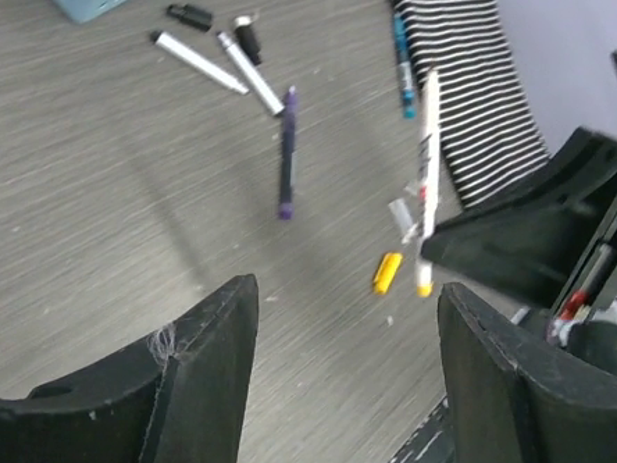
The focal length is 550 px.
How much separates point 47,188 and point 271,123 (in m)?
0.184

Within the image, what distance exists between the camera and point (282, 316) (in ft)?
1.429

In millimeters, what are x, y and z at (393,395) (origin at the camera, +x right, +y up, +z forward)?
(77, -146, 483)

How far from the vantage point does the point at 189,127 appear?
422mm

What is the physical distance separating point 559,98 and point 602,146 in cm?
47.5

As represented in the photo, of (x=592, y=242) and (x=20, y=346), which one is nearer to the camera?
(x=592, y=242)

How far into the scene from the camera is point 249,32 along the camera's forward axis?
1.501 feet

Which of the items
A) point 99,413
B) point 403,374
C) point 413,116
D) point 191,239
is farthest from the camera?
point 413,116

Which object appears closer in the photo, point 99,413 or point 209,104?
point 99,413

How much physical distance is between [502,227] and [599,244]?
5.0cm

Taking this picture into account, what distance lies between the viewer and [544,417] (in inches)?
2.48

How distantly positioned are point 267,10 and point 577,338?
40.7 cm

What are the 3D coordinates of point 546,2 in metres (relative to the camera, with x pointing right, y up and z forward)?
(0.300, 0.289, 0.655)

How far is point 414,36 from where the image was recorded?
1.883 ft

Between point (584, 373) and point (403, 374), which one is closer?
point (584, 373)

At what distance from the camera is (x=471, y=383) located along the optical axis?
0.333 ft

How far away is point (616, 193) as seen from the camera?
26.4cm

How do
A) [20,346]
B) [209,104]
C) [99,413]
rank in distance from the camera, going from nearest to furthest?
[99,413] < [20,346] < [209,104]

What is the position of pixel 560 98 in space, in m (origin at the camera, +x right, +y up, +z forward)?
(0.336, 0.178, 0.697)

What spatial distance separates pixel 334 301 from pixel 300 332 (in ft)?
0.141

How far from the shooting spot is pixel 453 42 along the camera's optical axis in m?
0.618

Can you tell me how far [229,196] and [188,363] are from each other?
34.6cm

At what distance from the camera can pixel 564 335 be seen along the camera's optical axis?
602 mm
